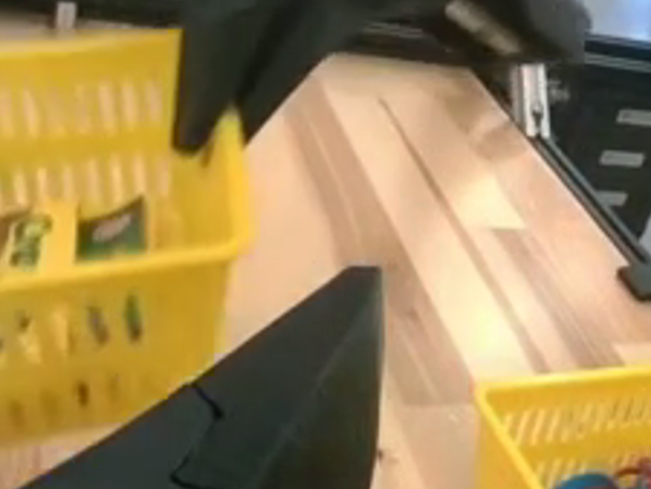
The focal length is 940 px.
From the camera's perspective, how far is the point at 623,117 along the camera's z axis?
80.1 centimetres

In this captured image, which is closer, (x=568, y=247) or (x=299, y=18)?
(x=299, y=18)

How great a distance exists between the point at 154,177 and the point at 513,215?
0.32 metres

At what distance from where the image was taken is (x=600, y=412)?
14.01 inches

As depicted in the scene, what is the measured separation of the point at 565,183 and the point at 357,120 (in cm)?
14.5

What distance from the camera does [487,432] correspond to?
31.7cm

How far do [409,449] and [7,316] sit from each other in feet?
0.71

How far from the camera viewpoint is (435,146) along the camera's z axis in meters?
0.61

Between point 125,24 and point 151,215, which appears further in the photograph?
point 125,24

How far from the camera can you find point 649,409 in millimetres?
365

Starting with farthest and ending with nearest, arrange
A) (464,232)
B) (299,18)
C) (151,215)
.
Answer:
(464,232), (151,215), (299,18)

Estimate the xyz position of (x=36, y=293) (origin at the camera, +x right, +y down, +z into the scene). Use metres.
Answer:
(-0.057, 0.009, 0.198)

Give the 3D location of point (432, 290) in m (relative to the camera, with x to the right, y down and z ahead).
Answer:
(0.055, 0.023, 0.475)

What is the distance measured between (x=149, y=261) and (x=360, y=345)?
118 mm

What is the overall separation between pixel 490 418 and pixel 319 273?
0.17 m

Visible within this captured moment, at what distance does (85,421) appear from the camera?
0.22 m

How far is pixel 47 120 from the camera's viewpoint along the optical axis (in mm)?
279

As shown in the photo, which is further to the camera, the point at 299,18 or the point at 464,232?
the point at 464,232

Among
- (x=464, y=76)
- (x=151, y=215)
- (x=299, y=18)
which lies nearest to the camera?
(x=299, y=18)

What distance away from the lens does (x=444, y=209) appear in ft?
1.79

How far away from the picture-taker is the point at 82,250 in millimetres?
256

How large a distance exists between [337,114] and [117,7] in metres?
0.17

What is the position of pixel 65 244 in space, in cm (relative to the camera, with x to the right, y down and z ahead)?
(-6.7, -0.1, 25.8)
